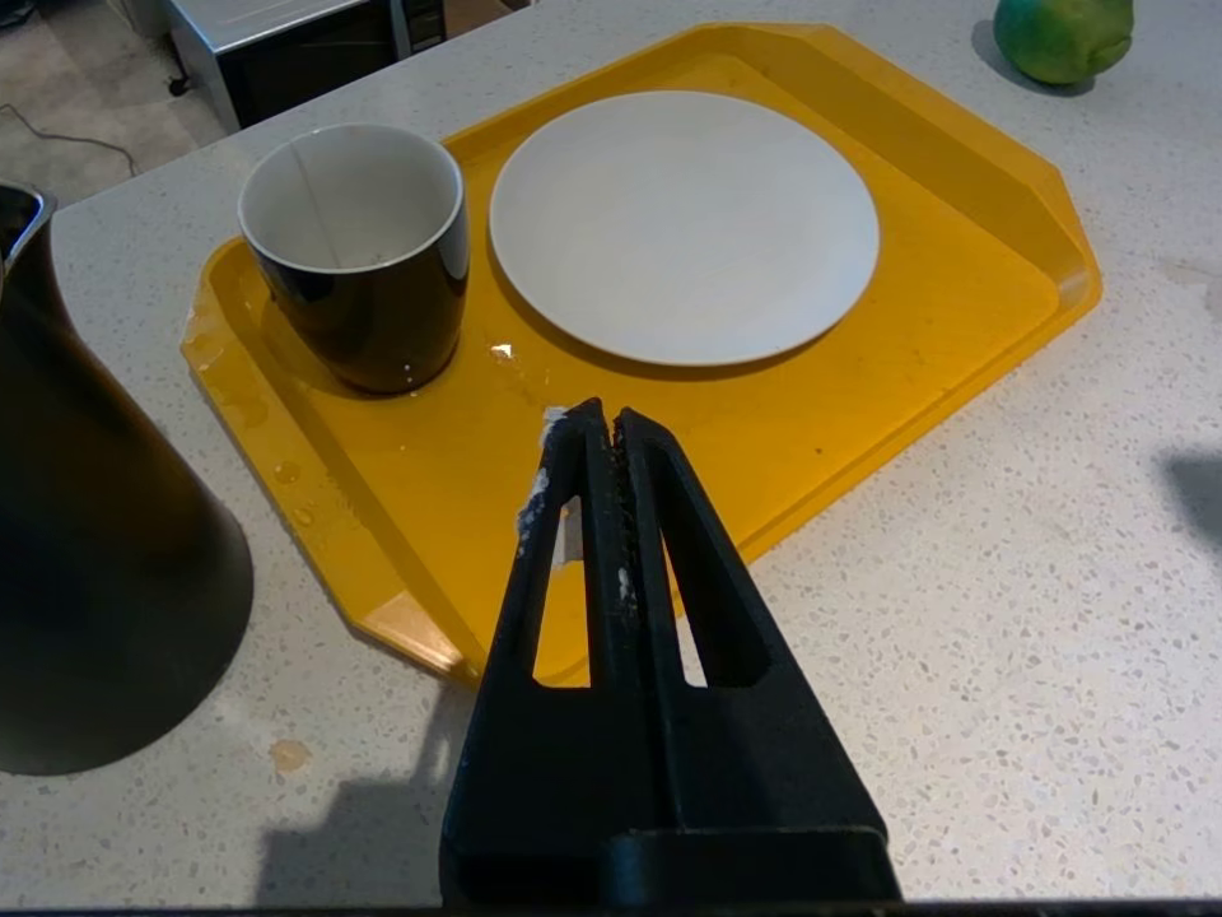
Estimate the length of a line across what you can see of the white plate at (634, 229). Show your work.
Real size ≈ 20.6 cm
Endpoints: (489, 229), (880, 229)
Apparent size = 880 − 489 = 391 px
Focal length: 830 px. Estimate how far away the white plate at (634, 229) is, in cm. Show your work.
Depth = focal length × real size ÷ apparent size = 830 × 20.6 ÷ 391 = 43.7 cm
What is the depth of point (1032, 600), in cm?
34.6
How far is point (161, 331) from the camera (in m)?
0.427
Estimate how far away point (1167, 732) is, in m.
0.318
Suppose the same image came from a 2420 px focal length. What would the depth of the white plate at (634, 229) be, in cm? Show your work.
Depth = focal length × real size ÷ apparent size = 2420 × 20.6 ÷ 391 = 127.5 cm
